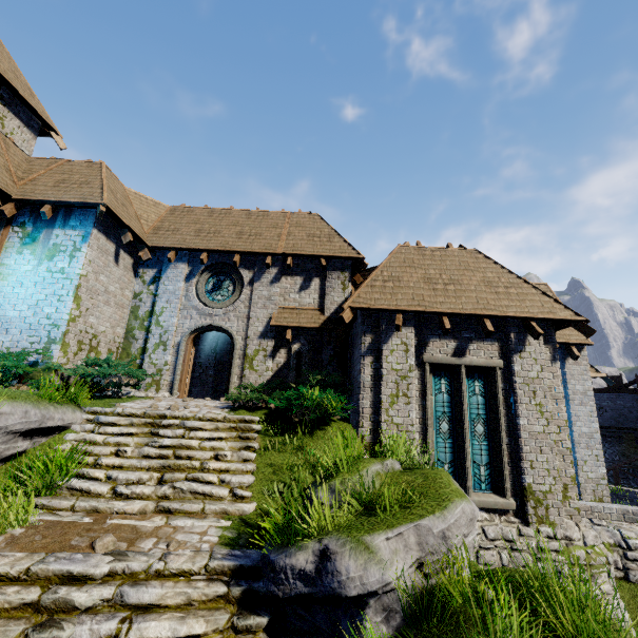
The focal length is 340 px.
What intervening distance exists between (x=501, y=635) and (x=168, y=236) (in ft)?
49.9

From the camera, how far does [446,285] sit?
10953 millimetres

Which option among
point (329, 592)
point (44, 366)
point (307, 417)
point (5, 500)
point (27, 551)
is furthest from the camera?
point (44, 366)

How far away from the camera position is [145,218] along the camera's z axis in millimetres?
14927

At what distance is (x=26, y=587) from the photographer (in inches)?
174

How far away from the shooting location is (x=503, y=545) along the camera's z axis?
8588mm

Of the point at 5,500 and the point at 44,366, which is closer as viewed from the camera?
the point at 5,500

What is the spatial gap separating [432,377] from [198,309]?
9137 mm

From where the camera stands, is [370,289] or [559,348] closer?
[370,289]

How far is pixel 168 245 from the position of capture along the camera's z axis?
45.4 ft

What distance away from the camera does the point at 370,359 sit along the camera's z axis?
33.1ft

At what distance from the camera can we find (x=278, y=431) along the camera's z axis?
917 centimetres

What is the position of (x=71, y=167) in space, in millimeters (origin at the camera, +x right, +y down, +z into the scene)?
(-9742, -5988, 13180)

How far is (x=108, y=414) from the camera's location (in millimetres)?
8967

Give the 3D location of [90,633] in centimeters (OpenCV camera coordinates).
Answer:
(-268, 369, 405)

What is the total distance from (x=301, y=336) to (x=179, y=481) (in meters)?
7.18

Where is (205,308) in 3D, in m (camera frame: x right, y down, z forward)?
(-4.54, -0.43, 13.49)

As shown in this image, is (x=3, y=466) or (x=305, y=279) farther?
(x=305, y=279)

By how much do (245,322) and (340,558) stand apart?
33.2 feet

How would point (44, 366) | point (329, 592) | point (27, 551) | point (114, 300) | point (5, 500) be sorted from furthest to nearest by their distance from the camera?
point (114, 300) > point (44, 366) > point (5, 500) > point (27, 551) > point (329, 592)

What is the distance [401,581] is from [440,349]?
23.0ft

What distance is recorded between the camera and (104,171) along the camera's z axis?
1297cm

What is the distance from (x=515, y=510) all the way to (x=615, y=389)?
27522 mm
